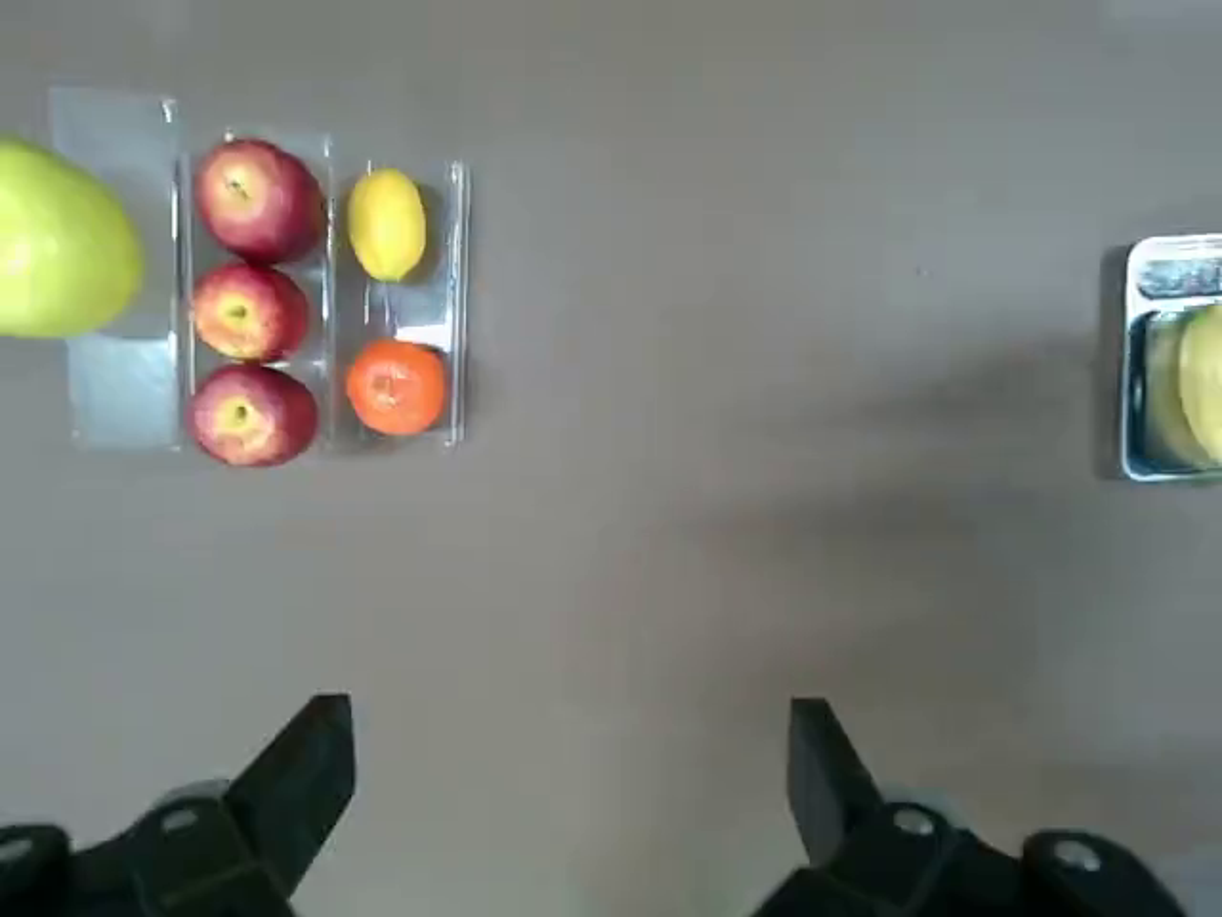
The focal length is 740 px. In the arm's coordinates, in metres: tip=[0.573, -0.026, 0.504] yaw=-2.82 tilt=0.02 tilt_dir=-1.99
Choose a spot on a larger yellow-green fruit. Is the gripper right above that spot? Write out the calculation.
Larger yellow-green fruit: pixel (69, 243)
Where the gripper would land: (607, 461)
Offset right in the image ≈ -0.305 m
Offset up in the image ≈ 0.150 m
Image right, in the arm's axes = (cos(yaw), sin(yaw)) = (cos(-2.82), sin(-2.82)) = (-0.949, -0.316)
Image up, in the arm's axes = (-sin(yaw), cos(yaw)) = (0.316, -0.949)
Move = offset right · image right + offset up · image up = -0.305 · (-0.949, -0.316) + 0.150 · (0.316, -0.949) = (0.337, -0.046) m
Target = tip + move = (0.573, -0.026) + (0.337, -0.046) = (0.910, -0.072) m
Distance to move = √(0.337² + (-0.046)²) = 0.340 m
Lined up (within 0.02 m)? 0.340 ≥ 0.02, so no
